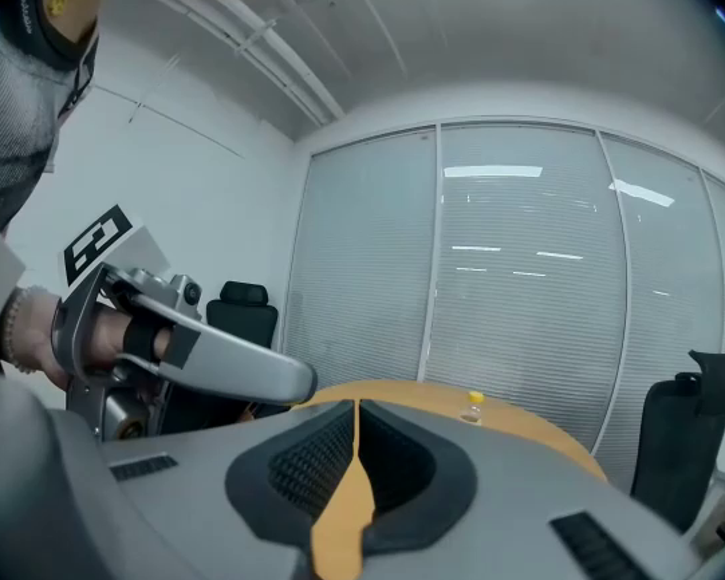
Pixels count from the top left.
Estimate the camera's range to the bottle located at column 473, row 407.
45.5 centimetres
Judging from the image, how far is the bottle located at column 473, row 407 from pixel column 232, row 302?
148.9 centimetres
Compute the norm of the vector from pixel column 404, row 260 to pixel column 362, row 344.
56.7 centimetres
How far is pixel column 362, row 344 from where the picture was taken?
121.7 centimetres
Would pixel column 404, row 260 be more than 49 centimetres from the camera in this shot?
yes
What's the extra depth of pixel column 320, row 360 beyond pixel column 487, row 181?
37.6 centimetres
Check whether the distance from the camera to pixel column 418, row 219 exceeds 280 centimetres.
no
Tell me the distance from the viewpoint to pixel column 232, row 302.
127.6 centimetres
